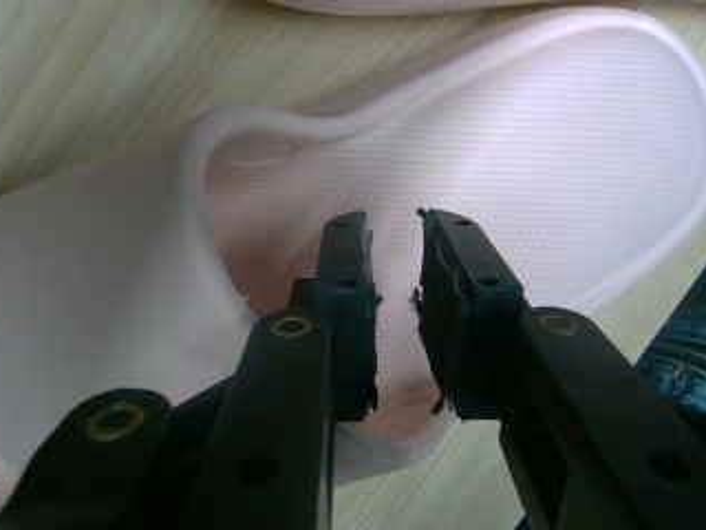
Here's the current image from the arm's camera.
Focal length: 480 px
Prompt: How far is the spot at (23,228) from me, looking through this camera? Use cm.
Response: 12.0 centimeters from the camera.

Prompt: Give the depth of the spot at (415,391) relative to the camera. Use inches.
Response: I'd estimate 6.3 inches.

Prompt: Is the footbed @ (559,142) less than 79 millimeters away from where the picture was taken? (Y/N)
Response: N

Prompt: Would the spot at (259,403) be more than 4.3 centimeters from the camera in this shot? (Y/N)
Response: Y

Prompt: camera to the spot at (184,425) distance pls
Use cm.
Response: Somewhere near 6.7 centimeters.

